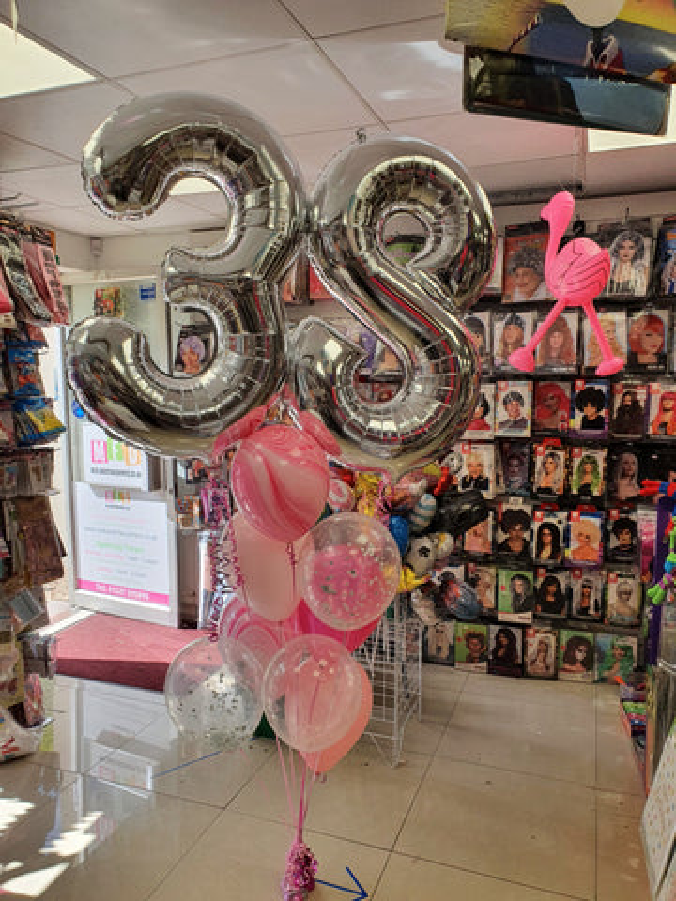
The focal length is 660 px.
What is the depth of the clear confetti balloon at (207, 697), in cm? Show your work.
Edges: (206, 636), (206, 745)
True size ~ 25.4 cm
Apparent size = 745 - 636 = 109 px
Distance from the camera = focal length * true size / apparent size = 660 * 25.4 / 109 = 153.8 cm
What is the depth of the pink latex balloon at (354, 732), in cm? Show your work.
Edges: (369, 680), (313, 773)
True size ~ 25.8 cm
Apparent size = sqrt((369 - 313)**2 + (773 - 680)**2) = 109 px
Distance from the camera = focal length * true size / apparent size = 660 * 25.8 / 109 = 156.2 cm
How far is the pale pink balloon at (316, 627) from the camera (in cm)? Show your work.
Edges: (290, 617), (368, 638)
True size ~ 19.7 cm
Apparent size = sqrt((368 - 290)**2 + (638 - 617)**2) = 81 px
Distance from the camera = focal length * true size / apparent size = 660 * 19.7 / 81 = 160.5 cm
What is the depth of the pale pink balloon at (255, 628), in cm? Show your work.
Edges: (224, 606), (285, 644)
True size ~ 17.1 cm
Apparent size = sqrt((285 - 224)**2 + (644 - 606)**2) = 72 px
Distance from the camera = focal length * true size / apparent size = 660 * 17.1 / 72 = 156.8 cm
